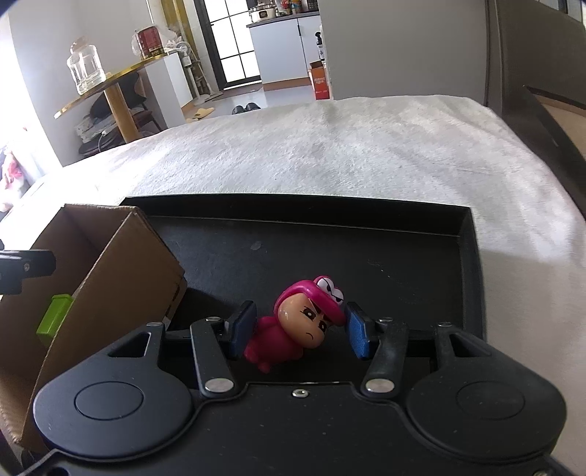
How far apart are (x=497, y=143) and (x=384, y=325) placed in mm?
397

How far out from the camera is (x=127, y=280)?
0.158m

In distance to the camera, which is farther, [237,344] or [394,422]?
[237,344]

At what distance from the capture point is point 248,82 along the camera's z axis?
2.836m

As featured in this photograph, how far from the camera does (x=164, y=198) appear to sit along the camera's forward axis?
30.0 cm

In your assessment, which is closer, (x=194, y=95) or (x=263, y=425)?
(x=263, y=425)

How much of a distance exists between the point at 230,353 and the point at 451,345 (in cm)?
7.6

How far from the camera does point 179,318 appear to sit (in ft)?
0.700

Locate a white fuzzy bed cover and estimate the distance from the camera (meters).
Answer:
(330, 147), 0.398 meters

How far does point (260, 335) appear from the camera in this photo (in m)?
0.127

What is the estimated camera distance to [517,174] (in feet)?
0.875

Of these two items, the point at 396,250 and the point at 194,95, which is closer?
the point at 396,250

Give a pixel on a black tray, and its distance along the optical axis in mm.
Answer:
(473,256), 175 mm

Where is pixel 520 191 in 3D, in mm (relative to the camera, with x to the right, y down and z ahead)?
(268, -61, 248)

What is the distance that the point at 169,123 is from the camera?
1608 mm

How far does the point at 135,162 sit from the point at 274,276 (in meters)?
0.550

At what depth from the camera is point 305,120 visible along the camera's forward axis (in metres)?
0.497

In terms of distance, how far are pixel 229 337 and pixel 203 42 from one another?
351.7 centimetres

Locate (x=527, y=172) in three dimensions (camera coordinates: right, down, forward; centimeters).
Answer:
(30.4, -9.2, 26.3)
